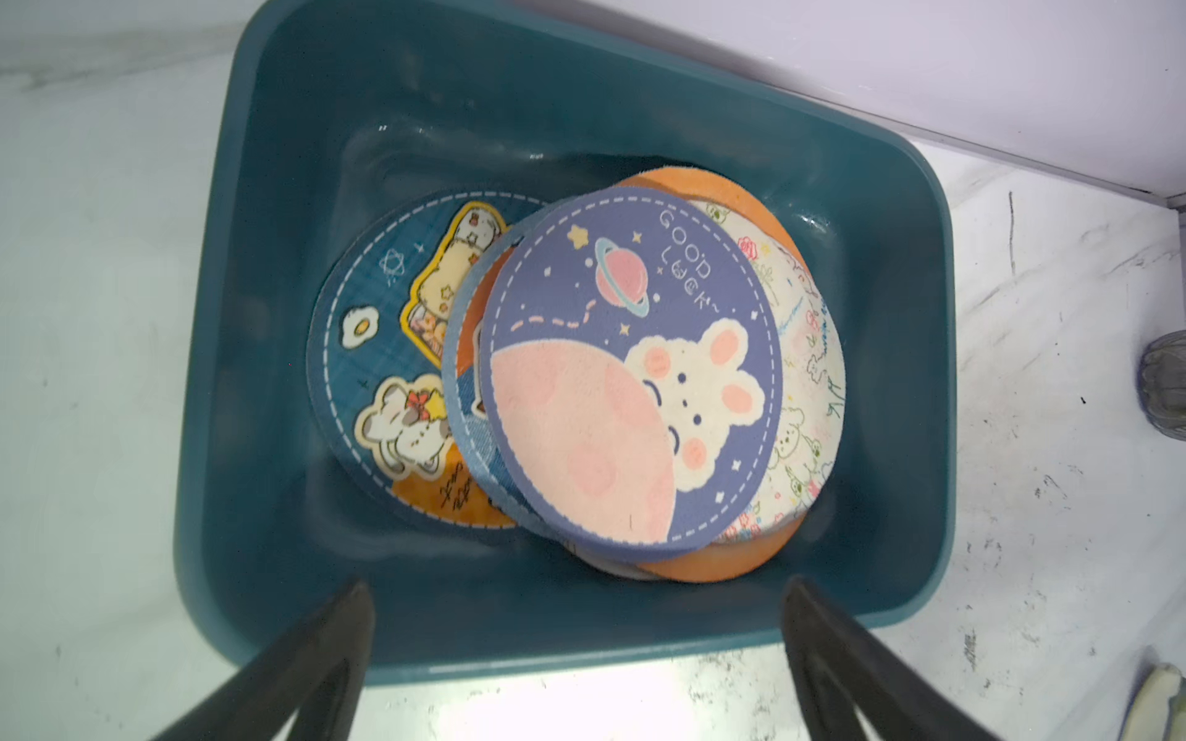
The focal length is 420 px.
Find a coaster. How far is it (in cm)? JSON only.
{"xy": [632, 359], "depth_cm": 21.1}
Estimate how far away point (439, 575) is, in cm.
20.4
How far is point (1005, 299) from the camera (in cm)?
35.7
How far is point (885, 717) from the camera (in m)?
0.07
